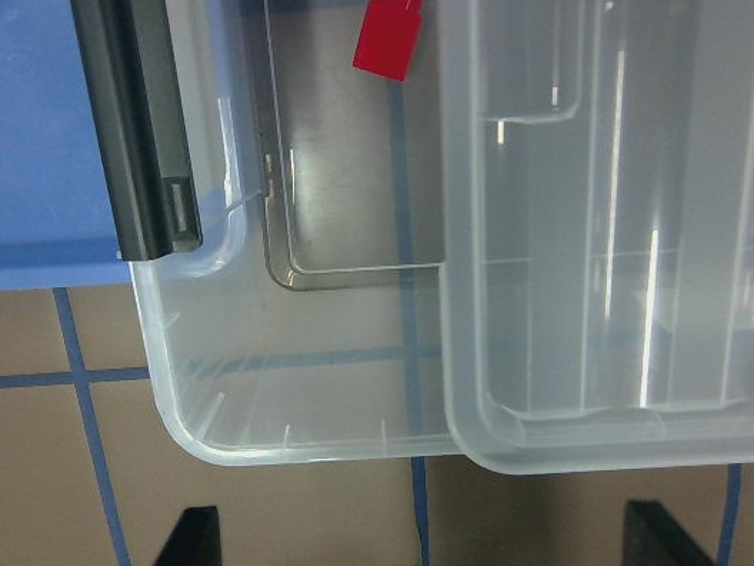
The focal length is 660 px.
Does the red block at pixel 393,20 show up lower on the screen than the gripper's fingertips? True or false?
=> False
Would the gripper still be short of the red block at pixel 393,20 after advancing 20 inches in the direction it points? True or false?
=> False
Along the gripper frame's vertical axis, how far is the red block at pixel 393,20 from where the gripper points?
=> Up: 6.9 inches
